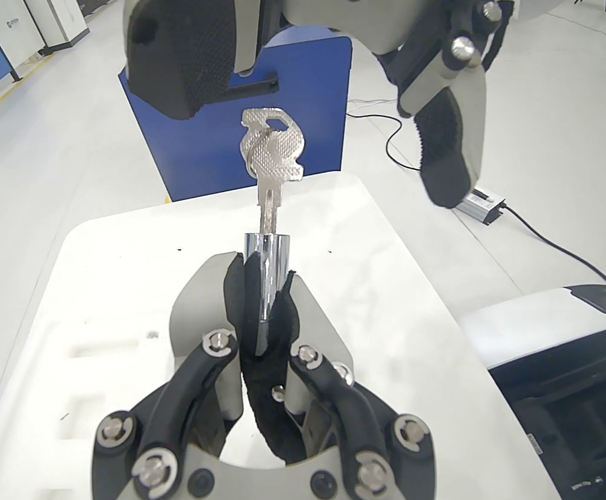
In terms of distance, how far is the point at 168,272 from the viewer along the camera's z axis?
17.54 inches

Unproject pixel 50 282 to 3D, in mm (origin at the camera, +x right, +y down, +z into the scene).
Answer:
(-434, 51, 432)

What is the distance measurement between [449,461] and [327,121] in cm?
58.6

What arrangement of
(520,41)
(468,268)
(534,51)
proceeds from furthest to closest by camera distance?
(520,41) > (534,51) > (468,268)

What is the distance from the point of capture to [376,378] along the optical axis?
0.333 metres

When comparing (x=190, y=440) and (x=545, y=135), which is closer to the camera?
(x=190, y=440)

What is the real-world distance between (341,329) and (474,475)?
196 mm

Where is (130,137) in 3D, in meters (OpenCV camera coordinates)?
(-1.319, -0.878, 2.122)

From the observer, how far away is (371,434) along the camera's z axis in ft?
0.215

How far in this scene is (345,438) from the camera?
64 millimetres

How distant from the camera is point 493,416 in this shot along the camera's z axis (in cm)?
30.3

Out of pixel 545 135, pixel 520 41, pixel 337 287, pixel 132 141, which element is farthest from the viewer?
pixel 520 41

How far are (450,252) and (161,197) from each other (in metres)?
1.504

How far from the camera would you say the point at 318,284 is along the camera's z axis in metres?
0.430

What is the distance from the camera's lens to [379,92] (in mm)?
2457

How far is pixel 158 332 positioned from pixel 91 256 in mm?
257

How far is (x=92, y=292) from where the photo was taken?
417 mm

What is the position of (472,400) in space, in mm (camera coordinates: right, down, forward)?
(186, 163, 315)

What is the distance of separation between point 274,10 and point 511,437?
40.1cm

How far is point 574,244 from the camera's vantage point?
4.305 feet

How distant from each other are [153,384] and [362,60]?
3.463 m

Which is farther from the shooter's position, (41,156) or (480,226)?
(41,156)

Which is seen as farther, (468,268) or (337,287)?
(468,268)
